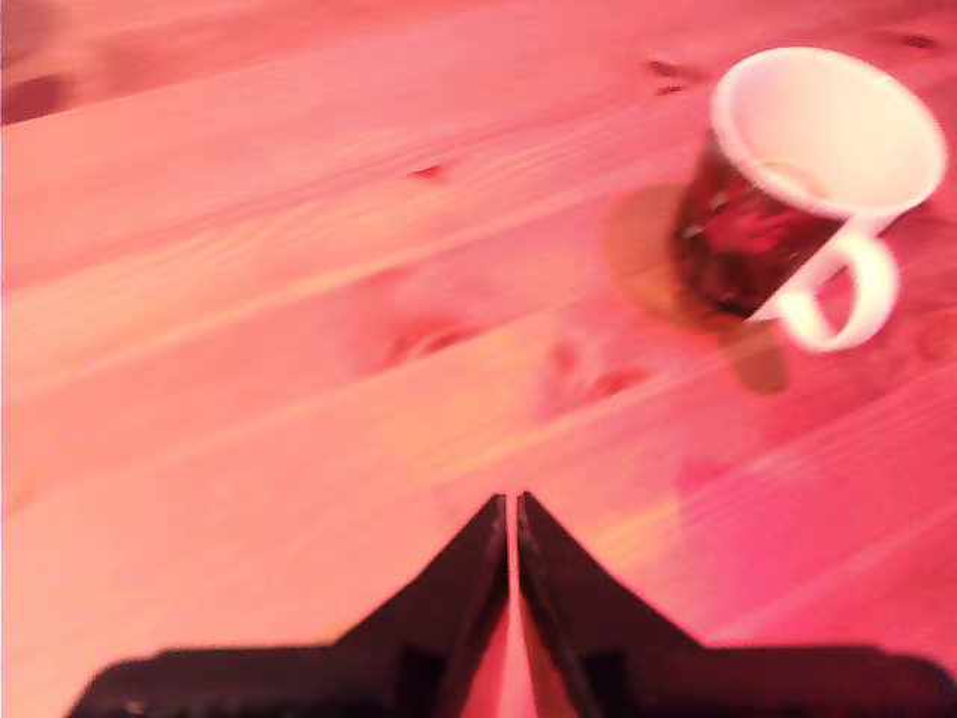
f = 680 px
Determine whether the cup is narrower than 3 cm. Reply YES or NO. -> NO
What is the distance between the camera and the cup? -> 28.6 cm
